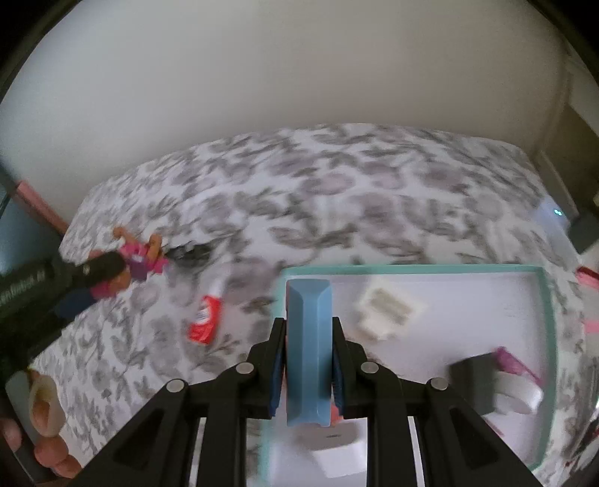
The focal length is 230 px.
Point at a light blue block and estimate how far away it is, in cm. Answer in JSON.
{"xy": [309, 337], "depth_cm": 9.0}
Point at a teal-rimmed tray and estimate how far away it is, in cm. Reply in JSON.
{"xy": [412, 267], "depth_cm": 18.8}
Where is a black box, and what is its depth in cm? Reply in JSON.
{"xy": [474, 378], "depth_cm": 11.9}
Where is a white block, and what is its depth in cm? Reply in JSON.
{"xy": [333, 446], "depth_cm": 12.4}
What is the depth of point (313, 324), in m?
0.092
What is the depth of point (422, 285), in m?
0.203
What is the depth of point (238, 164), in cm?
34.2
